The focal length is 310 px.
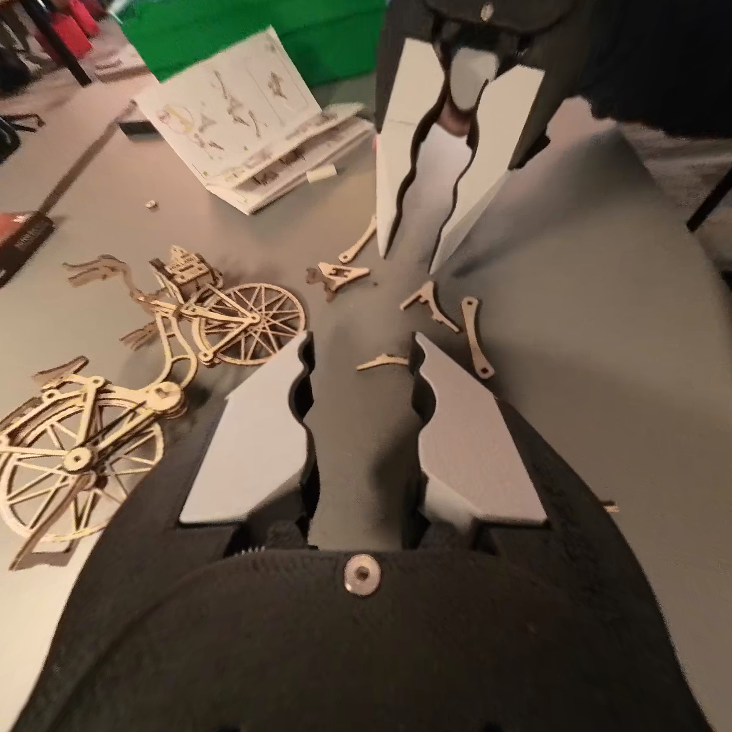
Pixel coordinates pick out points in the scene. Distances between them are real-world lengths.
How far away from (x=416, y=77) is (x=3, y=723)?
1.137 feet

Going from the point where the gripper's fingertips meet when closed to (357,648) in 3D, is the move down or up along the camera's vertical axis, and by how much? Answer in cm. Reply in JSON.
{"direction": "down", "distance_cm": 5.4}

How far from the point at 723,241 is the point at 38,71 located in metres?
6.31

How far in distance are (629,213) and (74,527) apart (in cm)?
36.1

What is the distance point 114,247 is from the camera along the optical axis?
29.3 centimetres

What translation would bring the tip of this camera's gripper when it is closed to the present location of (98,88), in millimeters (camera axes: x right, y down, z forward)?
(-482, -483, 400)

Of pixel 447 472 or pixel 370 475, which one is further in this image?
pixel 370 475

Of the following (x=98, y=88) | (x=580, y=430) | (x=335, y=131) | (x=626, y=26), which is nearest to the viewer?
(x=580, y=430)

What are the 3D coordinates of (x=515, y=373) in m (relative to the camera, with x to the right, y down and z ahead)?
(0.082, 0.004, 0.168)

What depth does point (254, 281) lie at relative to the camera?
23.8 cm

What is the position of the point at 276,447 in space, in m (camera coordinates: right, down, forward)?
(-0.023, 0.020, 0.077)

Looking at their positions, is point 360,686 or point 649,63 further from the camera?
point 649,63

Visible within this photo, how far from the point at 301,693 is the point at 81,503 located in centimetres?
16.5

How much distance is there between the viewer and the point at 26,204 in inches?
14.52

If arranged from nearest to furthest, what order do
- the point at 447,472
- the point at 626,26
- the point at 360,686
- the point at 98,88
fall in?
the point at 360,686
the point at 447,472
the point at 626,26
the point at 98,88

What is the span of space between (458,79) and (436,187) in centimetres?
8.8

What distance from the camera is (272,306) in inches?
8.59

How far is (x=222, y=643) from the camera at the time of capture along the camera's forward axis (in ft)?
0.14

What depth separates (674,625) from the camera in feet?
0.36

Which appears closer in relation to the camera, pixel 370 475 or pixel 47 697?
pixel 47 697

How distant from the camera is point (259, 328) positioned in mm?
200

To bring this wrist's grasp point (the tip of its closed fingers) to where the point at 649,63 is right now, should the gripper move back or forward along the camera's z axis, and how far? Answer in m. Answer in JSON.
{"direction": "forward", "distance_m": 0.039}

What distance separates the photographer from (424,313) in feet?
0.65

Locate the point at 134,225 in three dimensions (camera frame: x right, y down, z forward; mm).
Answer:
(-232, -141, 306)

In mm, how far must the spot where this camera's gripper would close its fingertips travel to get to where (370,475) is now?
70

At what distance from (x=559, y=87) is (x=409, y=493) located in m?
0.20

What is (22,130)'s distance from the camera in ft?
7.86
